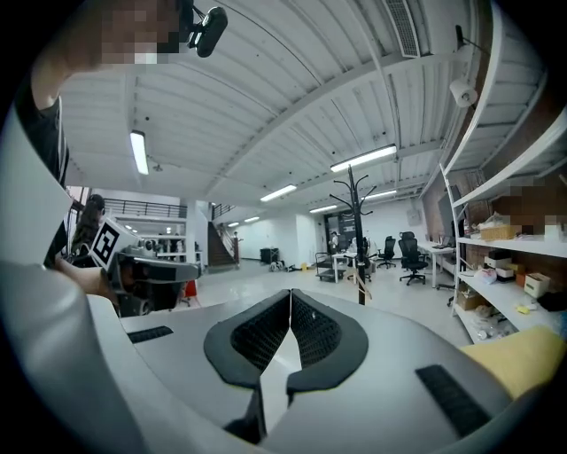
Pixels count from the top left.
The depth of the spot at pixel <403, 191> is three hundred ninety-six centimetres.
Between the spot at pixel <287, 159> and the spot at pixel <321, 204>, the more distant from the lens is the spot at pixel <321, 204>.
Checking the spot at pixel <269, 101> against the spot at pixel <226, 152>, the farther from the camera turns out to be the spot at pixel <226, 152>.
The distance of the spot at pixel <269, 101> from the spot at pixel <403, 191> is about five hundred nineteen centimetres.
The estimated depth of the spot at pixel <304, 148> from the camera is two hundred thirty-three centimetres.
